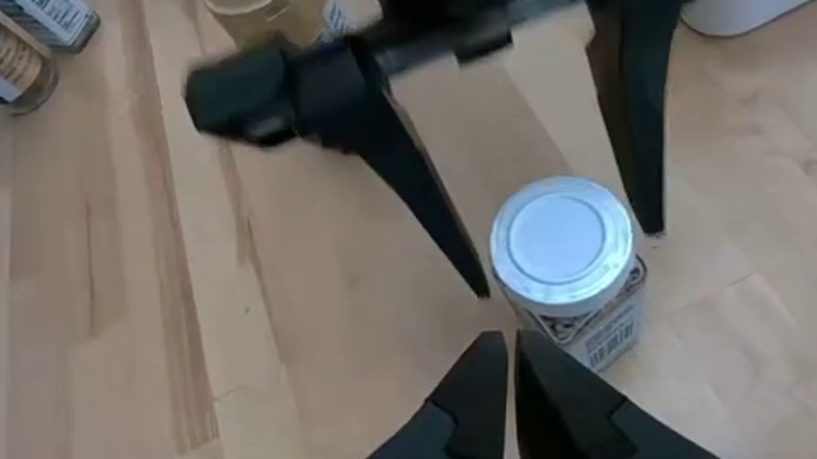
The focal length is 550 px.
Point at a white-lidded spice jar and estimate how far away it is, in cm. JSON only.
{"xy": [571, 271], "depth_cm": 16.7}
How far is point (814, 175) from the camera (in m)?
0.262
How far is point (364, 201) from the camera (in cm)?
33.0
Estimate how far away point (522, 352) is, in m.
0.091
